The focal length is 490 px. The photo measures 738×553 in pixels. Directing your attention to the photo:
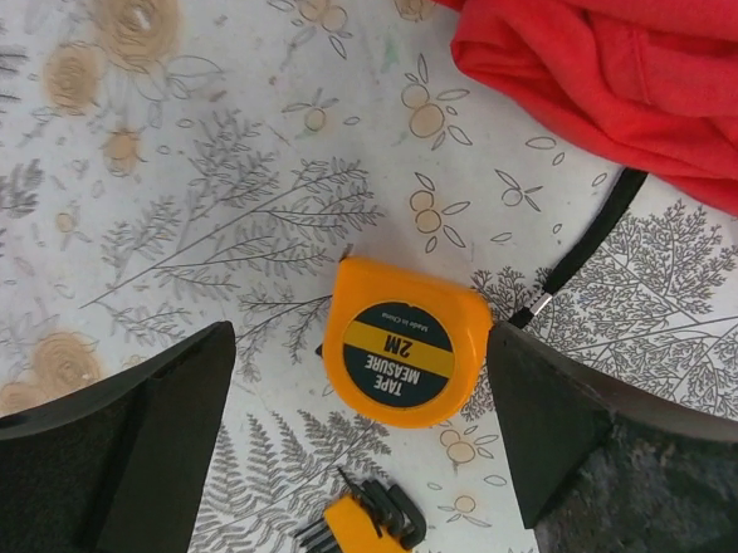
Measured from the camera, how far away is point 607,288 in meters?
0.177

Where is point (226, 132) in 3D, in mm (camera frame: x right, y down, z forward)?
(-58, -59, 199)

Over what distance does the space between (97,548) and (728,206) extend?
0.186 meters

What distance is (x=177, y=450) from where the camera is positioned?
4.16 inches

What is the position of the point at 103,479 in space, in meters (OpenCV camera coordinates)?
(-0.042, 0.032, 0.076)

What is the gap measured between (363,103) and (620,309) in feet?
0.394

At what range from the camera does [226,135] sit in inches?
7.84

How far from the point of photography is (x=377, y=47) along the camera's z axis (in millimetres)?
179

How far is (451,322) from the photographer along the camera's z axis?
0.564 feet

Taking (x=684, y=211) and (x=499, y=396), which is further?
(x=684, y=211)

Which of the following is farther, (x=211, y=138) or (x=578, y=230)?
(x=211, y=138)

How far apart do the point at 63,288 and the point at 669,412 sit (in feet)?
0.823

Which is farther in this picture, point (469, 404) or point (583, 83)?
point (469, 404)

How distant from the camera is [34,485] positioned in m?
0.060

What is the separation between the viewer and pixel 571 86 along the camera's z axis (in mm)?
148

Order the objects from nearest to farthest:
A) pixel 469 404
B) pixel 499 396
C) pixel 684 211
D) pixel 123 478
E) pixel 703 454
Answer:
pixel 703 454 < pixel 123 478 < pixel 499 396 < pixel 684 211 < pixel 469 404

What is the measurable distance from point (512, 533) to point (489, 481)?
25 mm

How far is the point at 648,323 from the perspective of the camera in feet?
0.578

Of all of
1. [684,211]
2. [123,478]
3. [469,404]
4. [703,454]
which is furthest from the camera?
[469,404]

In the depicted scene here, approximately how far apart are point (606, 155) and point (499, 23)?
2.12 inches

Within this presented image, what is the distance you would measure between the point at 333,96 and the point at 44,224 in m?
0.154

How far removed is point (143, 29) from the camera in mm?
199

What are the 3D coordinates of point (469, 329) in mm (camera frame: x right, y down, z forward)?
(35, 19, 171)
